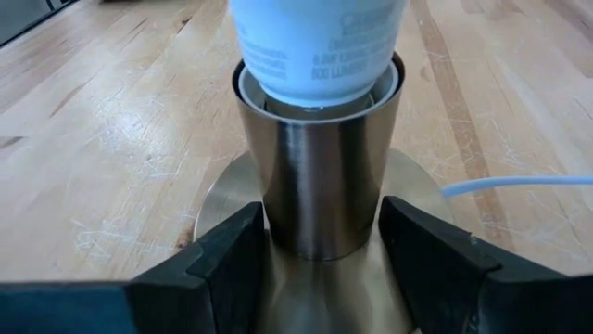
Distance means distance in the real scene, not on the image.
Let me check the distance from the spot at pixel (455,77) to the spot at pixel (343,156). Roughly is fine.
16 cm
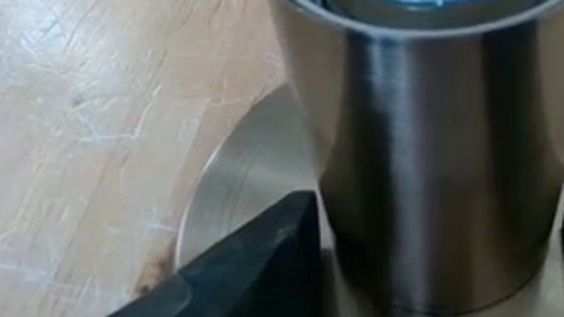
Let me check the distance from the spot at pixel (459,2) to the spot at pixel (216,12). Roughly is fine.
13 cm
